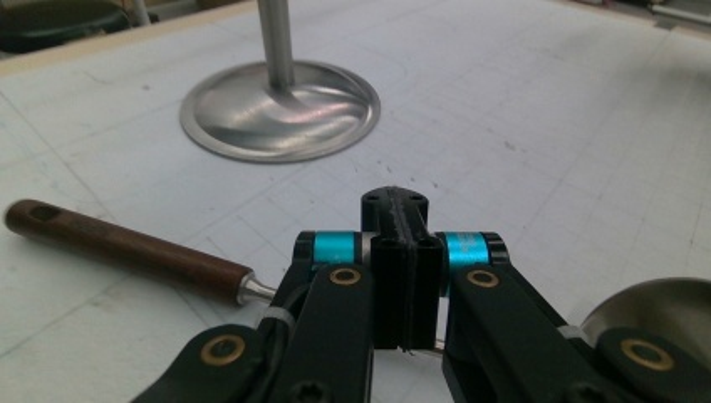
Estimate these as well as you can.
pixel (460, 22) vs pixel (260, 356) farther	Pixel (460, 22)
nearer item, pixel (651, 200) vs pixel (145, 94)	Pixel (651, 200)
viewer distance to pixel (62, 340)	14.4 cm
